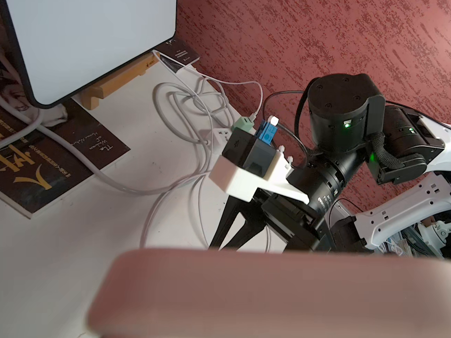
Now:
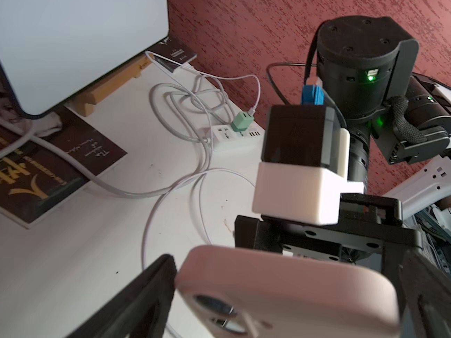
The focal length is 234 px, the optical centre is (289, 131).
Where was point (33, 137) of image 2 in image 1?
[40, 126]
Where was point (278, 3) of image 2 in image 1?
[284, 15]
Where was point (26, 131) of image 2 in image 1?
[33, 120]
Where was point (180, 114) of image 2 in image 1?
[182, 114]
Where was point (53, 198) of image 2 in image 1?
[57, 190]
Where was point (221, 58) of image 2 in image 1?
[224, 62]
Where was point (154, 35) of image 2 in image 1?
[160, 36]
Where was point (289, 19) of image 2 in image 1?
[294, 31]
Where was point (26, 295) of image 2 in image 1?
[25, 286]
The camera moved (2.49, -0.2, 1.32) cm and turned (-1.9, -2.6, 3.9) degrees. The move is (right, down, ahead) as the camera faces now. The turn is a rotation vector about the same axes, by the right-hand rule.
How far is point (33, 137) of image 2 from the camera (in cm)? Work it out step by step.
Same point in image 1: (40, 126)
Lens distortion: small
With the camera's turn undone = (40, 126) rotated by (1.9, 2.6, -3.9) degrees = (62, 134)
Disparity in x = 62 - 33 = 29 px
Pixels from centre = 62 - 289 = -227 px
Depth = (focal length * move right - pixels from centre * move ahead) / disparity = (234 * 2.49 - (-227) * 1.32) / 29 = (582.66 - (-299.64)) / 29 = 882.3 / 29 = 30.4 cm
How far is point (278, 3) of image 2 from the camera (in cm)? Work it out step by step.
Same point in image 1: (284, 15)
Lens distortion: small, but non-square pixels can throw off triangulation
Estimated depth: about 65.1 cm
